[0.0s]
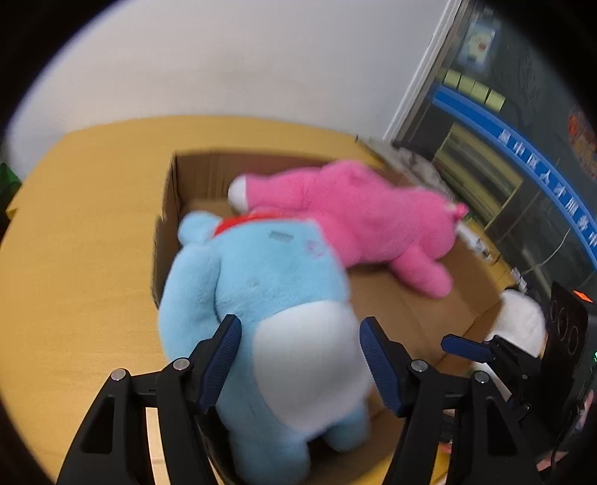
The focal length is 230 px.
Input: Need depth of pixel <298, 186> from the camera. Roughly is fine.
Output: around 0.27 meters
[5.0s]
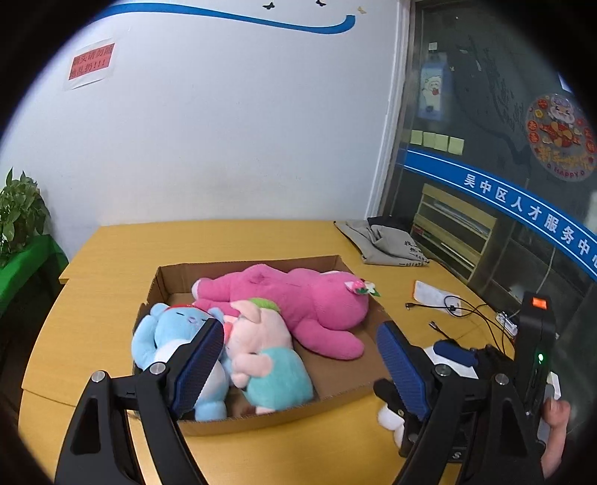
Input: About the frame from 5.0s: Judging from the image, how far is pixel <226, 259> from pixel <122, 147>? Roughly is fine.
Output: around 0.63 meters
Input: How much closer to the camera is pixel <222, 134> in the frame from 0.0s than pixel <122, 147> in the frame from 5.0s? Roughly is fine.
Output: 0.09 meters
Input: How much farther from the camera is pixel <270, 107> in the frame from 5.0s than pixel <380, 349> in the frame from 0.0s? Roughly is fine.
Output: 0.66 meters
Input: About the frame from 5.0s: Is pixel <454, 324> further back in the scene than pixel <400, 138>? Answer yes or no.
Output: no
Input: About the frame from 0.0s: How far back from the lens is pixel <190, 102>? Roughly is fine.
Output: around 0.54 meters
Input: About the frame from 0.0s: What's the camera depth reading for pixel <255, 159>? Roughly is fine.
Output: around 0.29 meters
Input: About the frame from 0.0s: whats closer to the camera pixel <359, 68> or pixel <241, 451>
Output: pixel <241, 451>
